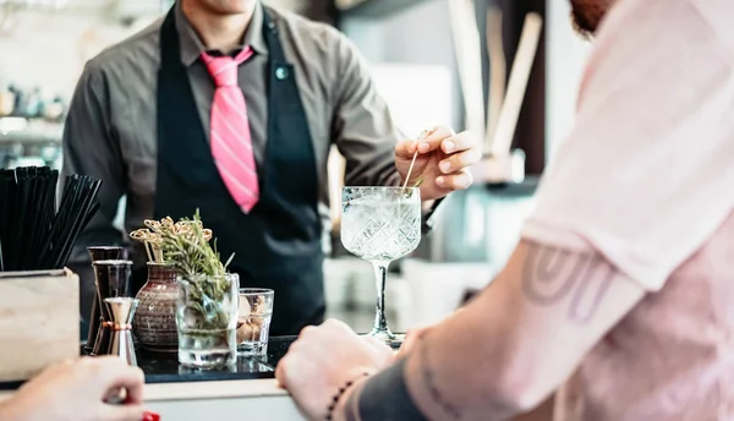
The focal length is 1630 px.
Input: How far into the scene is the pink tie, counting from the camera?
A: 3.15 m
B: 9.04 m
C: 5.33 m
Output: A
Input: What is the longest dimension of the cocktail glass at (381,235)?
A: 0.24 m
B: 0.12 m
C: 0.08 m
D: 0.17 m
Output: A
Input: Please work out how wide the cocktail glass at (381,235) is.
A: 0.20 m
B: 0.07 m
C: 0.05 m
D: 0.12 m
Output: D
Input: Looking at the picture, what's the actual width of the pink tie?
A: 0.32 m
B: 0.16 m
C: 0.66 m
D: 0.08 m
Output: D
